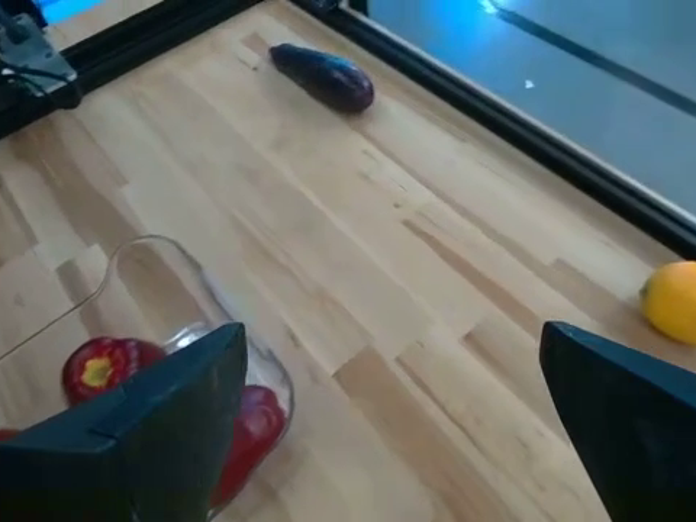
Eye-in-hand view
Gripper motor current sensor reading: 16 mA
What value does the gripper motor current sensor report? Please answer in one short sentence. The gripper motor current sensor reports 16 mA.
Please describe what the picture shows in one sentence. The picture shows a wooden surface with a dark purple eggplant, a yellow-orange fruit and a clear container holding red items, with two dark gripper fingers in the foreground.
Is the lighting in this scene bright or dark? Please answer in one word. Bright
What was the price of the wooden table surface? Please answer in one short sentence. The price of the wooden surface cannot be determined from the photo.
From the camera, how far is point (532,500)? 29.6 centimetres
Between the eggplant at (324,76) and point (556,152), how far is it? 24.7 centimetres
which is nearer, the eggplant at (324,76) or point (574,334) Point (574,334)
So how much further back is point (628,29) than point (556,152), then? 150.8 centimetres
